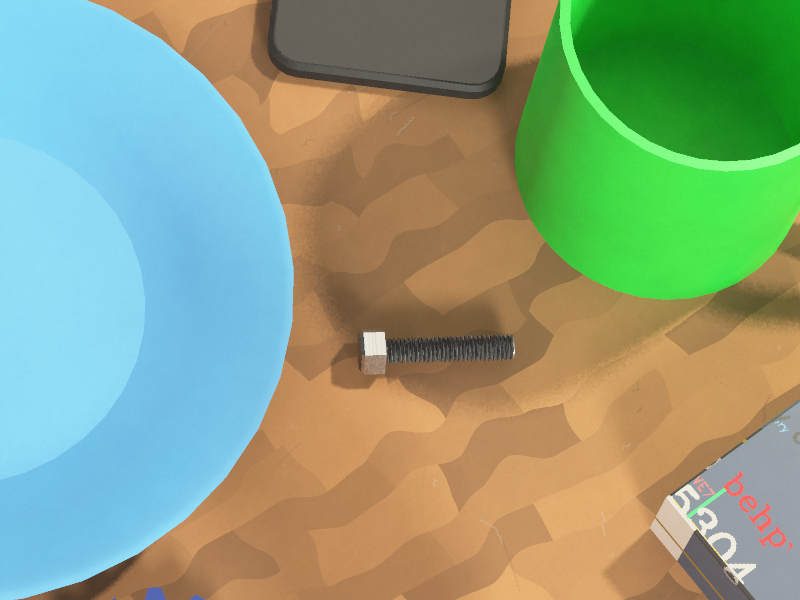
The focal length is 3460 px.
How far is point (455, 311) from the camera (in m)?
1.033
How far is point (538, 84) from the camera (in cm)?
100.7
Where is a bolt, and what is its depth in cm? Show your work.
Location: (428, 349)
Endpoints: (357, 352), (514, 352)
Size in the image = 514 - 357 = 157 px
Real size ~ 4.7 cm
Distance = focal length * real size / size in the image = 3460 * 4.7 / 157 = 103.6 cm
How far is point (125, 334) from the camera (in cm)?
101.5
